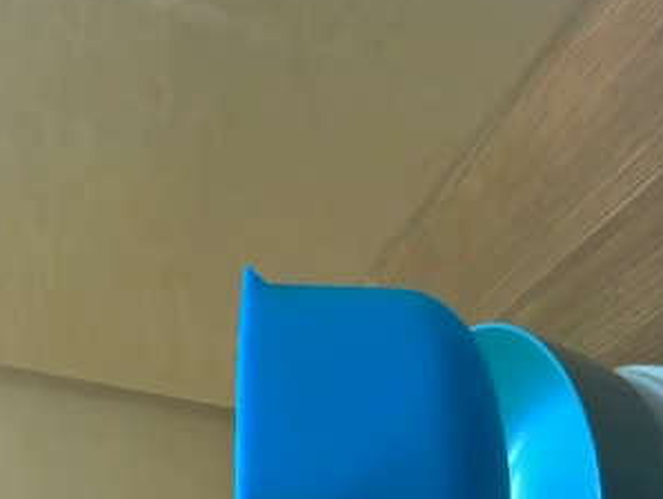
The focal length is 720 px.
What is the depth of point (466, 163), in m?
0.57
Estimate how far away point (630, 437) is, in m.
0.25
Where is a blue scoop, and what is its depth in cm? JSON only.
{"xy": [374, 475], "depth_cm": 9.9}
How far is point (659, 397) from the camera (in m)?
0.29
